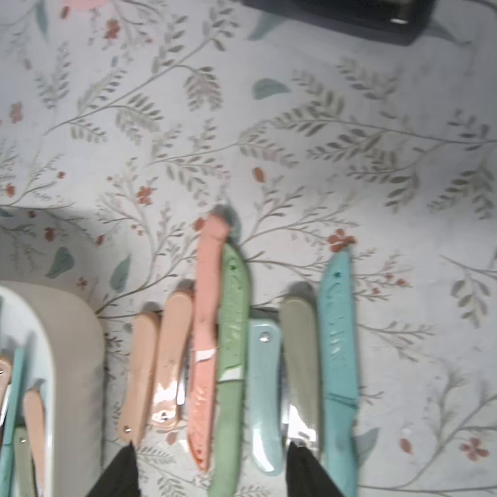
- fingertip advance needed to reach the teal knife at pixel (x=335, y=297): 11.1 centimetres.
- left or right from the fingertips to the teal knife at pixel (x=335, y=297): Right.
